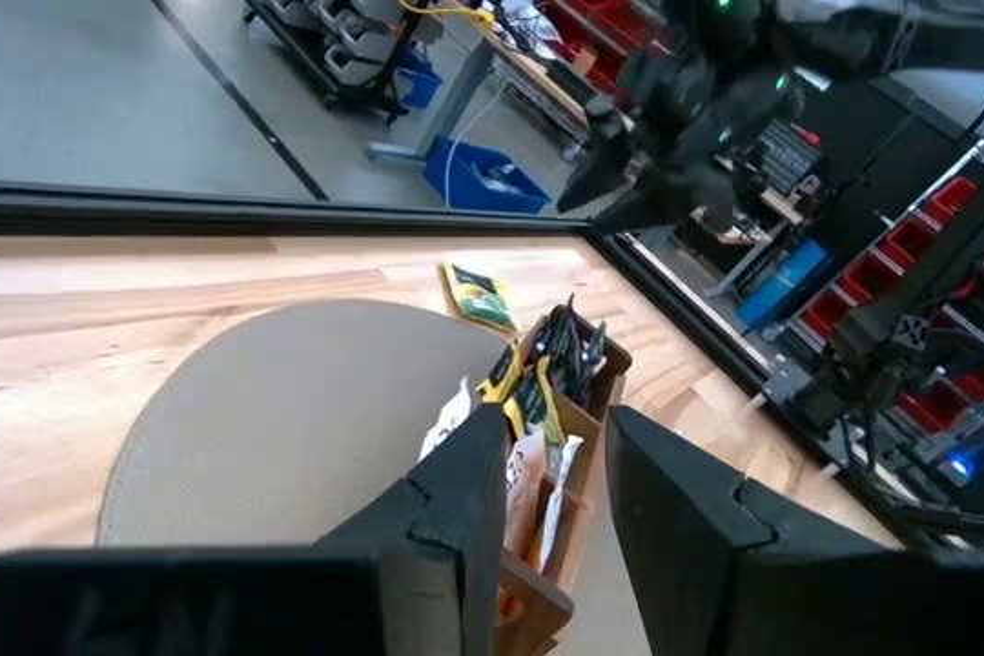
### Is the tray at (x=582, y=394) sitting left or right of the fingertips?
right

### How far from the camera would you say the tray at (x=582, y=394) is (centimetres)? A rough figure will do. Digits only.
39

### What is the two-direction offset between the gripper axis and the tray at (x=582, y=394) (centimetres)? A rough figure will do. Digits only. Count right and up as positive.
4, -12

